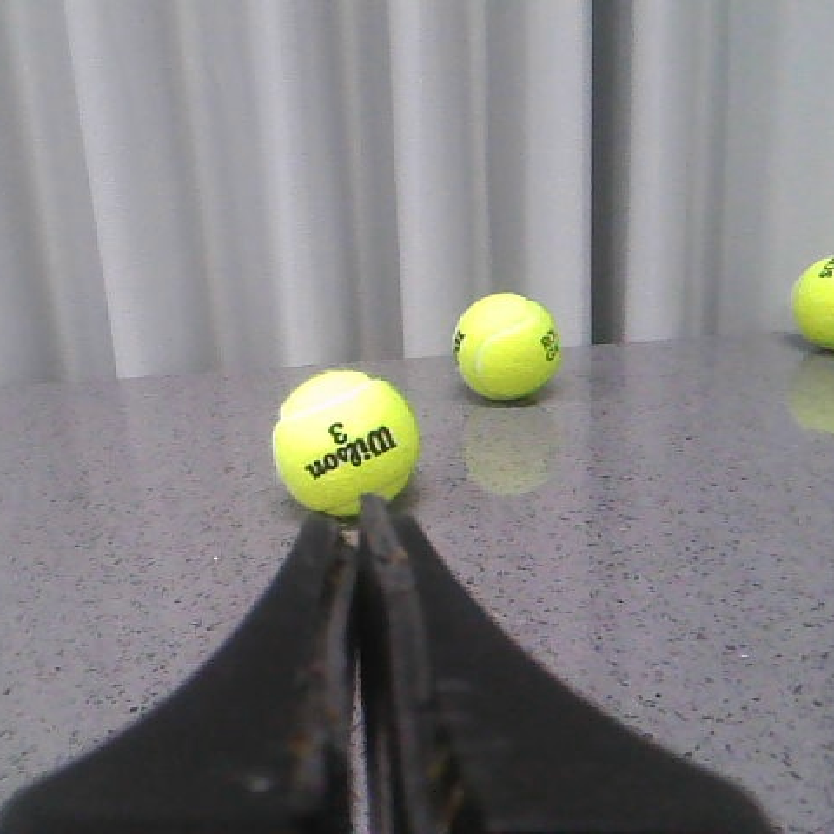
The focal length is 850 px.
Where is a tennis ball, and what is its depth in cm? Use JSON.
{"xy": [346, 430], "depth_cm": 37.3}
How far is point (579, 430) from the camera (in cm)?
48.8
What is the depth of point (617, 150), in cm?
65.2
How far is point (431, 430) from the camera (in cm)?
50.8
